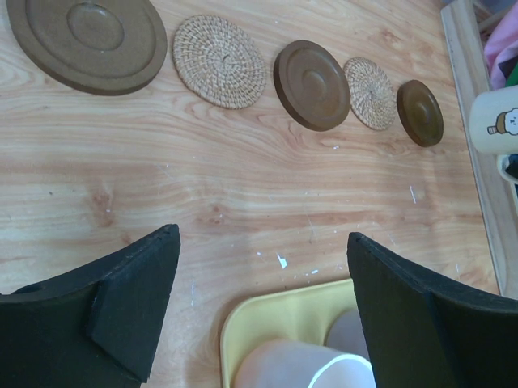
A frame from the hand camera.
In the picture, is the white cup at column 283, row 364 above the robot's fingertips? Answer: No.
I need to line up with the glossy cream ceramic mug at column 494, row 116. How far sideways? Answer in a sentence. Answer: My estimate is 26.5 cm right.
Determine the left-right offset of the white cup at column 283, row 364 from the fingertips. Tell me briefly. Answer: Estimate: 1.5 cm right.
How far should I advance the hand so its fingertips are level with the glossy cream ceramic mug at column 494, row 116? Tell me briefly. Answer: Estimated 23.1 cm.
